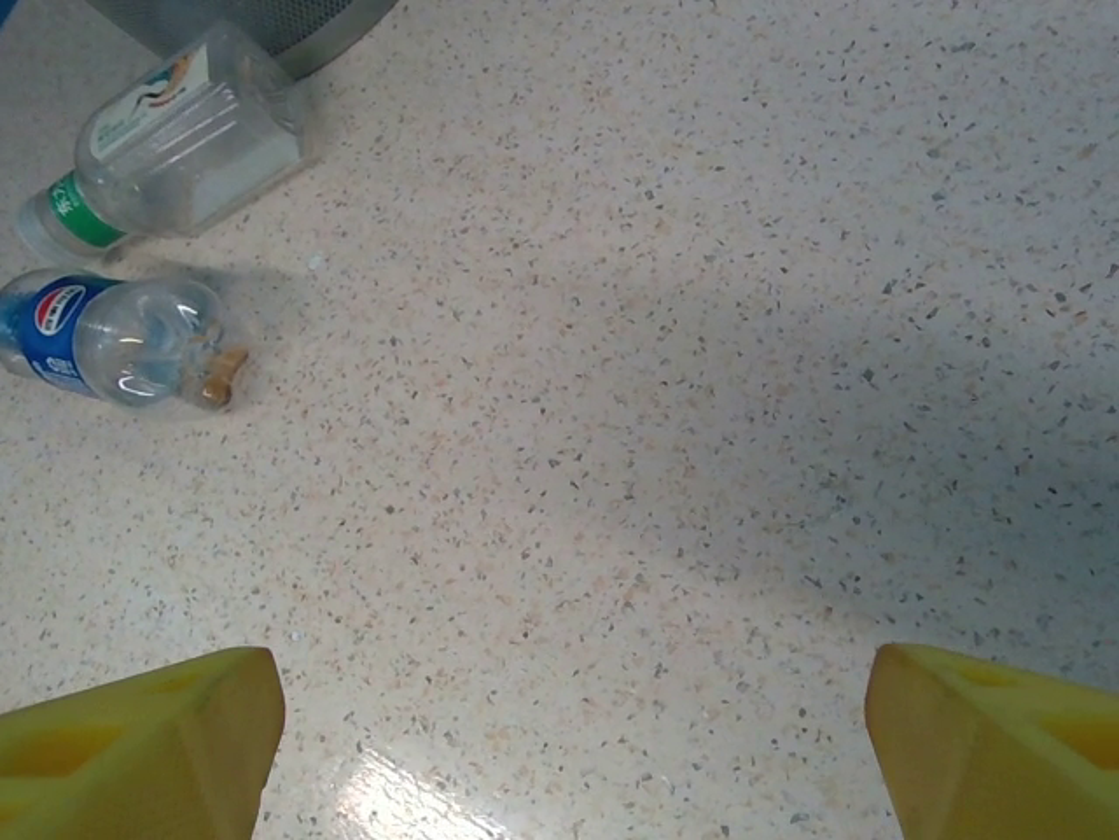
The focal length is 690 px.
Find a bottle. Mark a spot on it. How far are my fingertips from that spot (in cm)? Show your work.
Where the fingertips would meet: at (572, 681), depth ≈ 9.3 cm
Bottle: at (184, 147), depth ≈ 31.9 cm
Ahead = object depth - fingertip depth = 31.9 - 9.3 = 22.6 cm
Right of the fingertips ≈ -17.9 cm
Down from the fingertips ≈ -16.6 cm
Distance = √(ahead² + right² + down²) = √(22.6² + (-17.9)² + (-16.6)²) = 33.3 cm
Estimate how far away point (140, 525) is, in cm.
32.0
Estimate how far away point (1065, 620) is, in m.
0.18
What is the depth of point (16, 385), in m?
0.39
